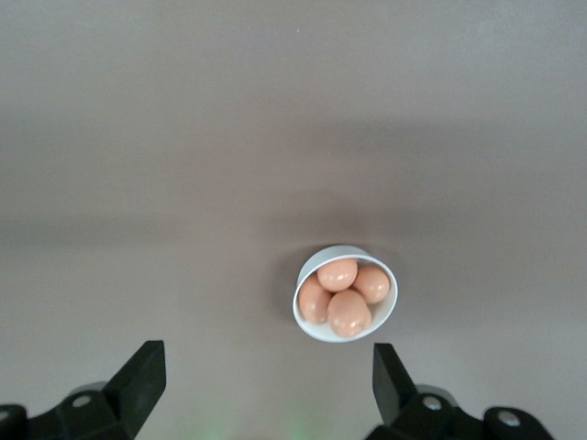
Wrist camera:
Where in the image do you see the bowl, and how far from the camera (in mm)? Write 'unknown' for anything that's not in the picture. Answer: (312,261), 397 mm
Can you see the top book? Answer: Nope
What's the range from the camera to the spot at pixel (347,159)? Answer: 371 mm
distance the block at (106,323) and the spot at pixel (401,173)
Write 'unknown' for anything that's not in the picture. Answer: unknown
